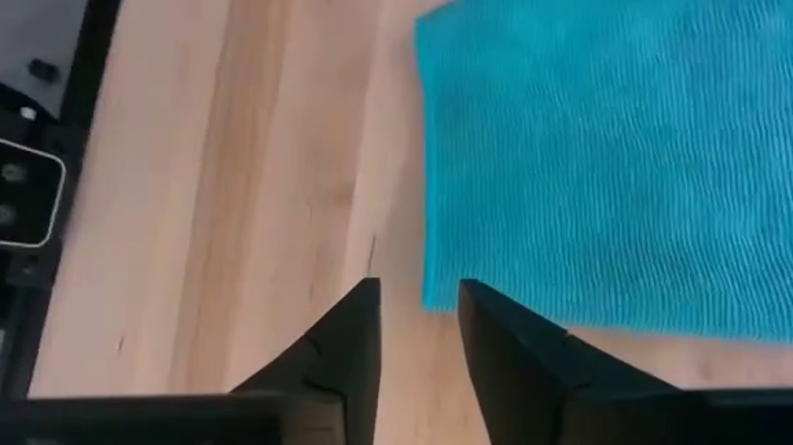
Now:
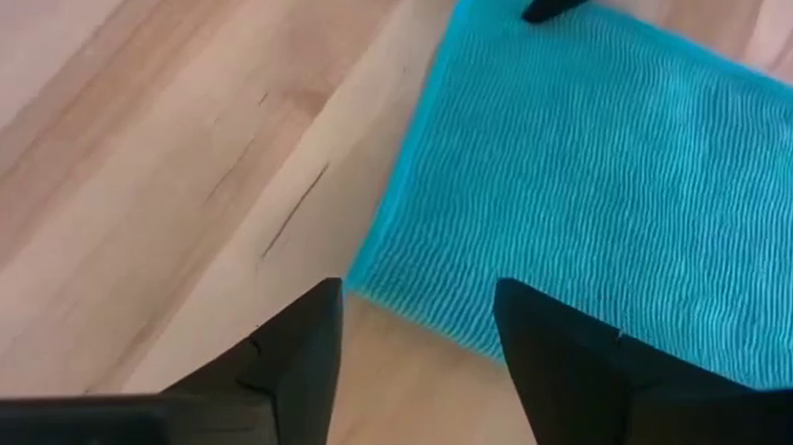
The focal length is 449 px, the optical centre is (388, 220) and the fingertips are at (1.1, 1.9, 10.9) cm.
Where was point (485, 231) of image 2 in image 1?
[506, 231]
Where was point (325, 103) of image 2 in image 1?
[353, 190]
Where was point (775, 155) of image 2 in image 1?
[763, 45]
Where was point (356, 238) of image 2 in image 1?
[418, 274]
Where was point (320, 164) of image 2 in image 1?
[370, 238]
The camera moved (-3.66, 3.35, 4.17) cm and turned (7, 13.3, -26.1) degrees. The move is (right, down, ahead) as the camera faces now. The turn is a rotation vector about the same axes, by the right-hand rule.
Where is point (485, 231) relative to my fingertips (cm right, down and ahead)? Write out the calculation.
Match in image 1: (506, 231)
Lens distortion: small
Without the rotation = (506, 231) rotated by (-7, -13.3, 26.1) degrees = (375, 311)
Disparity in x = 375 - 485 = -110 px
Pixels from centre = 375 - 388 = -13 px
Depth = (focal length * move right - pixels from centre * move ahead) / disparity = (449 * (-3.66) - (-13) * 4.17) / (-110) = (-1643.34 - (-54.21)) / (-110) = -1589.13 / (-110) = 14.4 cm
Right of the camera = (x - centre x) * depth / focal length = (485 - 388) * 14.4 / 449 = 3.1 cm
Down from the camera = (y - centre y) * depth / focal length = (231 - 220) * 14.4 / 449 = 0.4 cm
From the fingertips = (right, down, depth) - fingertips = (3.1, 0.4, 14.4) - (1.1, 1.9, 10.9) = (2.0, -1.5, 3.5) cm
Between the fingers? no
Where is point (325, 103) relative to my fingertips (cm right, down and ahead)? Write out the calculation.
Match in image 1: (353, 190)
Lens distortion: small
Without the rotation = (353, 190) rotated by (-7, -13.3, 26.1) degrees = (253, 206)
Disparity in y = 206 - 103 = 103 px
Pixels from centre = 206 - 220 = -14 px
Depth = (focal length * move down - pixels from centre * move ahead) / disparity = (449 * 3.35 - (-14) * 4.17) / 103 = (1504.15 - (-58.38)) / 103 = 1562.53 / 103 = 15.2 cm
Right of the camera = (x - centre x) * depth / focal length = (325 - 388) * 15.2 / 449 = -2.1 cm
Down from the camera = (y - centre y) * depth / focal length = (103 - 220) * 15.2 / 449 = -4.0 cm
From the fingertips = (right, down, depth) - fingertips = (-2.1, -4.0, 15.2) - (1.1, 1.9, 10.9) = (-3.2, -5.9, 4.3) cm
Between the fingers? no
